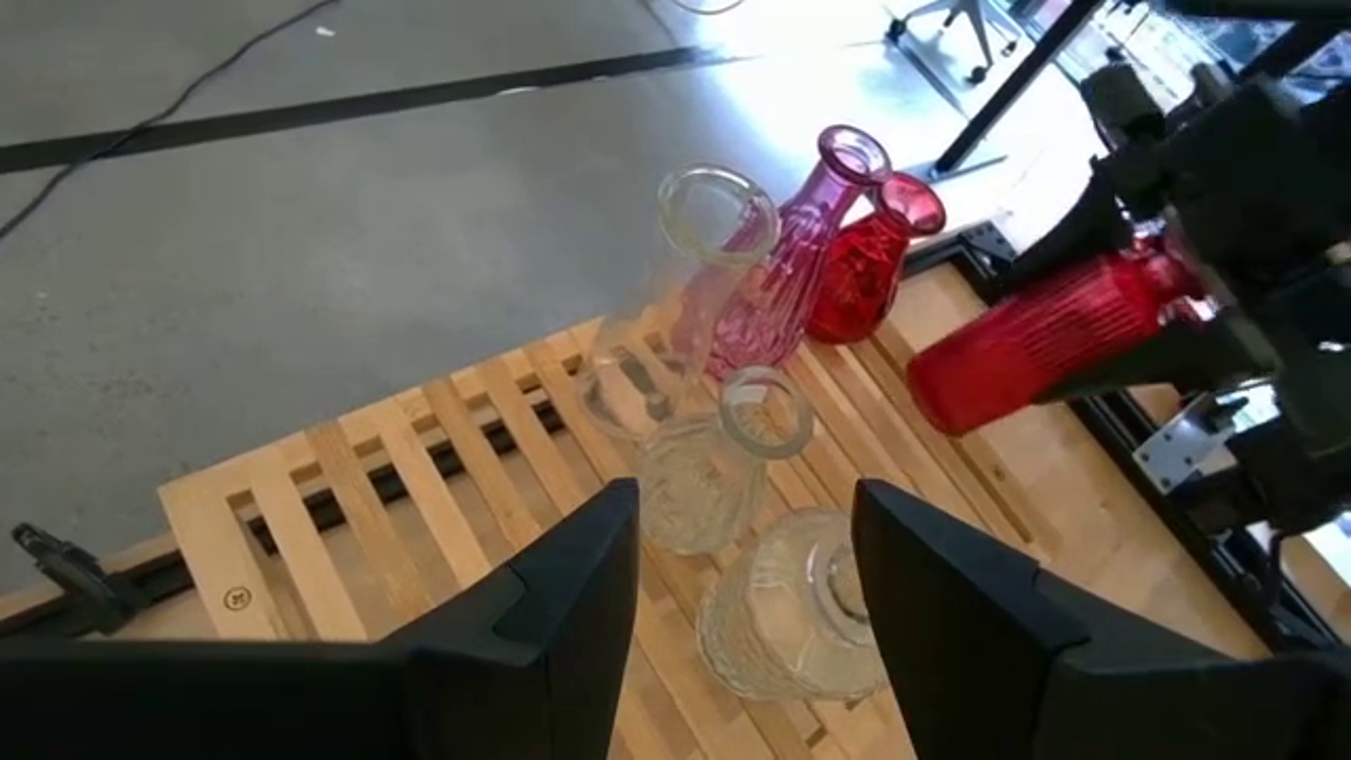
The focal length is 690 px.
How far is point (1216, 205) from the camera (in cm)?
25.2
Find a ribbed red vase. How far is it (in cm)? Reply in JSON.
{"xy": [1048, 336], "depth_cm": 31.0}
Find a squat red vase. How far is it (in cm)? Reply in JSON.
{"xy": [864, 269], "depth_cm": 39.3}
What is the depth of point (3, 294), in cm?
122.1
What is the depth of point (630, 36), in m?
2.294
